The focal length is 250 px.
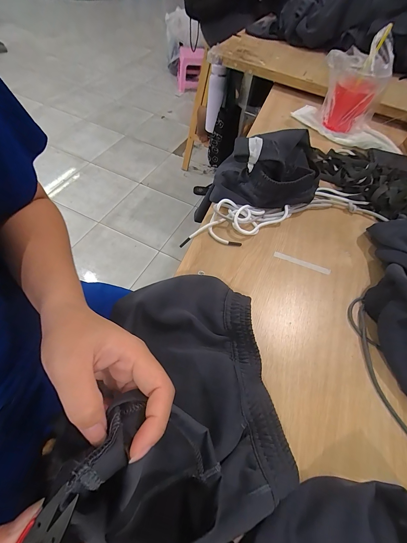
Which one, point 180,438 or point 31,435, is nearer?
point 180,438

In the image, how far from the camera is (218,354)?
0.308 m

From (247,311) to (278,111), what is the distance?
32.07 inches

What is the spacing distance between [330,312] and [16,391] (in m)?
0.429

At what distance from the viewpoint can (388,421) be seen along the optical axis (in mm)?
315

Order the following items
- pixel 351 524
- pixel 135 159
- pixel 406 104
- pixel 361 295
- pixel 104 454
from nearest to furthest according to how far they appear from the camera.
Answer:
pixel 104 454 → pixel 351 524 → pixel 361 295 → pixel 406 104 → pixel 135 159

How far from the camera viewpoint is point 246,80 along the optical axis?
1.011 metres

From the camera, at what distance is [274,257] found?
445 millimetres

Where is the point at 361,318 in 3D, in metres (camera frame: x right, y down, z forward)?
(0.244, 0.073, 0.390)

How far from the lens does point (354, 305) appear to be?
397mm

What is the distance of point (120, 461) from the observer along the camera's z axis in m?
0.156

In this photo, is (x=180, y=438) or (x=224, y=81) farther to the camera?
(x=224, y=81)

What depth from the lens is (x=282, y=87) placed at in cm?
78.3

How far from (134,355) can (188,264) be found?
0.816 feet

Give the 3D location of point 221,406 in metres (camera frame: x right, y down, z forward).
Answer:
(0.020, 0.148, 0.277)

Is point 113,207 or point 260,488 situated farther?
point 113,207

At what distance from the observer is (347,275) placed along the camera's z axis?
0.433 meters

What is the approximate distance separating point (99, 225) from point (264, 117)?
1.021 m

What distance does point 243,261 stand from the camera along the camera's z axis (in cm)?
43.3

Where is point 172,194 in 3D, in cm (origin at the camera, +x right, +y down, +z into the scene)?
(-19.8, -49.8, 162.9)

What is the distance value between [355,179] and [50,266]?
0.583m

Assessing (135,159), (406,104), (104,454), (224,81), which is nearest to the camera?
(104,454)

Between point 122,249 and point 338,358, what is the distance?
48.27 inches
